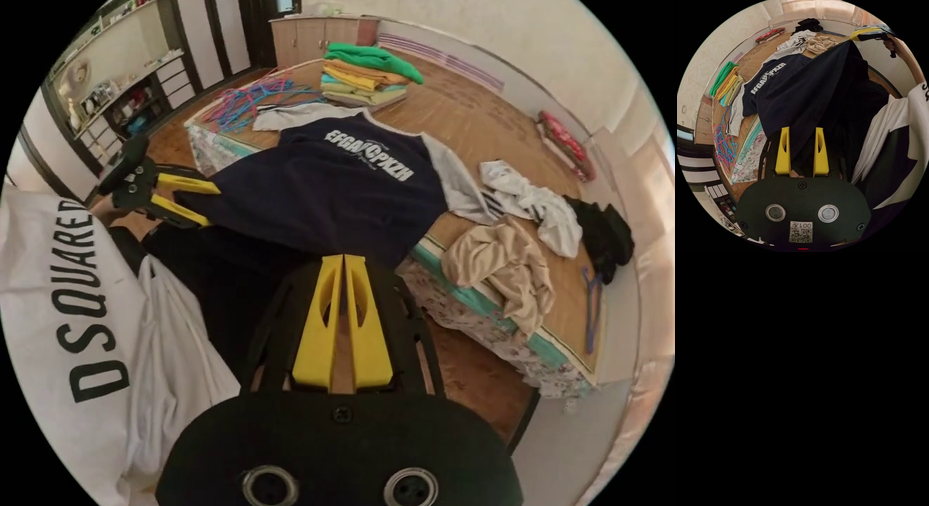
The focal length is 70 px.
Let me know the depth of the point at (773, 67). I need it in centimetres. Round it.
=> 37 centimeters
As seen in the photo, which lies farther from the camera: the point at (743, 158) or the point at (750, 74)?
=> The point at (750, 74)
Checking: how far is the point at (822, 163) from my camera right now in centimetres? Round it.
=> 7 centimeters
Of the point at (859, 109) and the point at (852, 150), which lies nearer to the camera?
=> The point at (852, 150)
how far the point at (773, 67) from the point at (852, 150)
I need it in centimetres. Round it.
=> 60 centimeters
